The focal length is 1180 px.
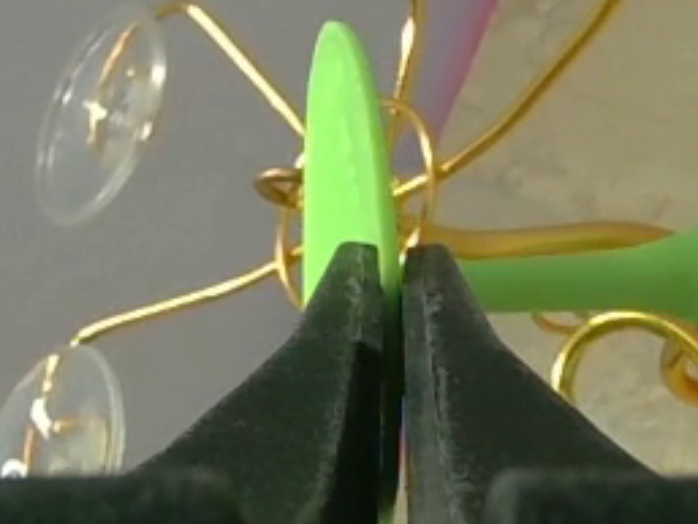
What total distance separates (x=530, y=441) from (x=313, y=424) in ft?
0.05

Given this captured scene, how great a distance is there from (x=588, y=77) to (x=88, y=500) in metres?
0.68

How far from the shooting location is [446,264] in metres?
0.13

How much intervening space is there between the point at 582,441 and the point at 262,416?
0.02 m

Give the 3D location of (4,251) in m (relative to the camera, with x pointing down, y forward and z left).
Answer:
(-0.008, 0.687, 0.196)

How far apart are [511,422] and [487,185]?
654 millimetres

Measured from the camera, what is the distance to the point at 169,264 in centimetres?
74.4

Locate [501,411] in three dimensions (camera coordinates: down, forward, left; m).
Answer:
(0.011, 0.092, -0.012)

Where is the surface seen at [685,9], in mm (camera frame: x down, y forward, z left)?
(-143, 648, -191)

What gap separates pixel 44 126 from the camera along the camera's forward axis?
2.226 ft

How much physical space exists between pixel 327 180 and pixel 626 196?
50.4 cm

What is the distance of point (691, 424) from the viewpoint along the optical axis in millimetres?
571

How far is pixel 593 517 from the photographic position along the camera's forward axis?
0.04m

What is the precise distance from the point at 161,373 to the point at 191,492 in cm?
73.0

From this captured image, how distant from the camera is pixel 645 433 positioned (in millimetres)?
590

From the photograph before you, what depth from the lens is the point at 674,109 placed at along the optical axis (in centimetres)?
63.6

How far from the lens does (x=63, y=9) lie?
2.183ft

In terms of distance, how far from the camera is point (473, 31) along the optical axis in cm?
81.7
